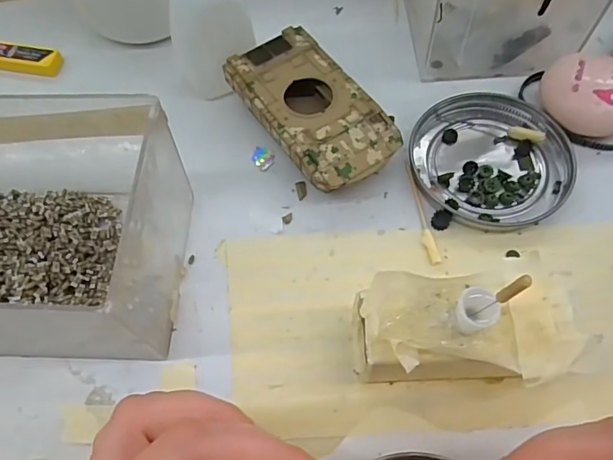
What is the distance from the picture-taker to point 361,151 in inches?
9.58

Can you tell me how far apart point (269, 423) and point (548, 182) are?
17.7 centimetres

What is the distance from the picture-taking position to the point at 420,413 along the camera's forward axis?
0.21 meters

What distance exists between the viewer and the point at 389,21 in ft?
1.03

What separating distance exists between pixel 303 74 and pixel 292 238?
0.09 metres

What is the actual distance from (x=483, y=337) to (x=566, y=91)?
14.5 centimetres

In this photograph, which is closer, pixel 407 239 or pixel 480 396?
pixel 480 396

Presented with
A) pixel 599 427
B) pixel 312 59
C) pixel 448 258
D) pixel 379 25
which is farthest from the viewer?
pixel 379 25

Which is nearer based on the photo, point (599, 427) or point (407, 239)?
point (599, 427)

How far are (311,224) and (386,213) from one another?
3.7cm

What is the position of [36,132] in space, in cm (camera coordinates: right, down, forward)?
(-11.4, -4.1, 21.6)

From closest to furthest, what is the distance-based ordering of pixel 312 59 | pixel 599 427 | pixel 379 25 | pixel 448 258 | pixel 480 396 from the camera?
pixel 599 427 < pixel 480 396 < pixel 448 258 < pixel 312 59 < pixel 379 25

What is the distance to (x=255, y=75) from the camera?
0.27 m

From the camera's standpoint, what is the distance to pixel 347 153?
24.2cm

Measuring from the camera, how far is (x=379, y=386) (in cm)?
21.2

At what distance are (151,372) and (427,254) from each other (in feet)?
0.44

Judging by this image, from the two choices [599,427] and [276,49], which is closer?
[599,427]

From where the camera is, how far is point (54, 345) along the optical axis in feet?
0.73

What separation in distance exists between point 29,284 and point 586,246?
0.26 meters

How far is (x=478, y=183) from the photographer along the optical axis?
0.830ft

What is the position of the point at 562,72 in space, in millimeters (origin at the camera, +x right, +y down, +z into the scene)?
(132, -82, 263)

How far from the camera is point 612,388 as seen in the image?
209 millimetres

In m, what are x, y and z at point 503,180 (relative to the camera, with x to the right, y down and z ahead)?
(0.098, -0.024, 0.253)
